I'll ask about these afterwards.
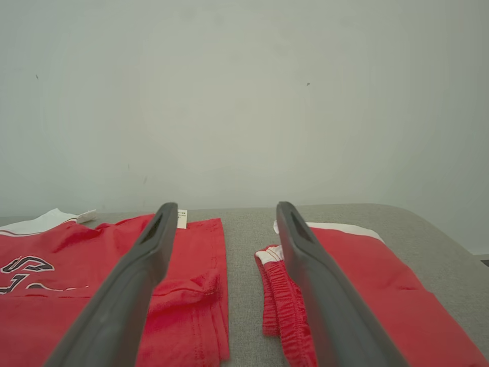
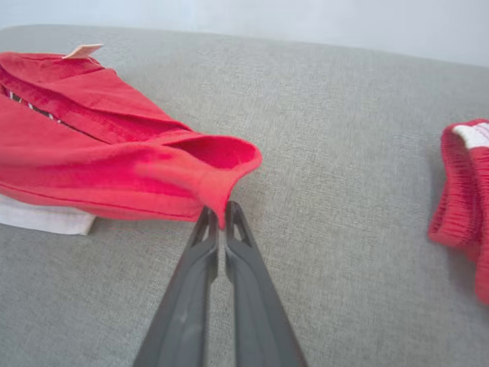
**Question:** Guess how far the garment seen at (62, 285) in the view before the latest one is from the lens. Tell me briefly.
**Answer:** Looks like 0.250 m.

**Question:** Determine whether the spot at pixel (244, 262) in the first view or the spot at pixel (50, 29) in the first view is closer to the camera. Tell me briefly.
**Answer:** It looks like the spot at pixel (244, 262) in the first view is nearer.

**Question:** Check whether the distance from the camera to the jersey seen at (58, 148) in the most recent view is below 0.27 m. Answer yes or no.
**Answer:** Yes.

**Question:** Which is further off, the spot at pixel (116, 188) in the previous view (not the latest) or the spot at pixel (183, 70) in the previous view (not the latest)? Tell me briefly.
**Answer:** It would be the spot at pixel (116, 188) in the previous view (not the latest).

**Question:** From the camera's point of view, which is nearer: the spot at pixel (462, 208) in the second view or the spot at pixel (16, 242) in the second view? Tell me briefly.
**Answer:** The spot at pixel (462, 208) in the second view is in front.

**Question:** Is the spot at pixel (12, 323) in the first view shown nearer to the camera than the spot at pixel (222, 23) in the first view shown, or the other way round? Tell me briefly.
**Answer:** The spot at pixel (12, 323) in the first view shown is the nearer one.

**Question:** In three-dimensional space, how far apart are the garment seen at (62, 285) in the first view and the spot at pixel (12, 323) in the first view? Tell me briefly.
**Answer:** roughly 0.054 m

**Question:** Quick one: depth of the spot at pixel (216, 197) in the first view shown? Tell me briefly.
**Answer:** It's about 0.602 m away.

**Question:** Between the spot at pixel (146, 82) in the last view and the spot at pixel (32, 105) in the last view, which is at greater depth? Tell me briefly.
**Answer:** The spot at pixel (146, 82) in the last view, it's more distant.

